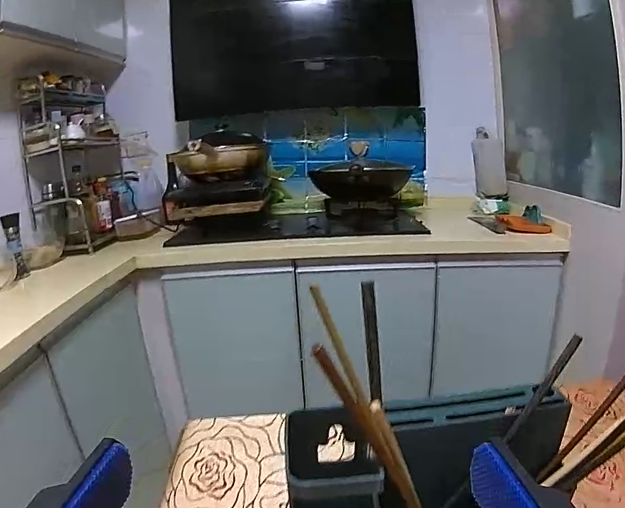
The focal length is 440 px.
depth to the spot at <11, 347>: 58 centimeters
the spot at <442, 77>/the spot at <56, 120> farther from lens: the spot at <442, 77>
depth at the spot at <256, 296>: 113 centimeters
the spot at <119, 417> depth value: 95 centimeters
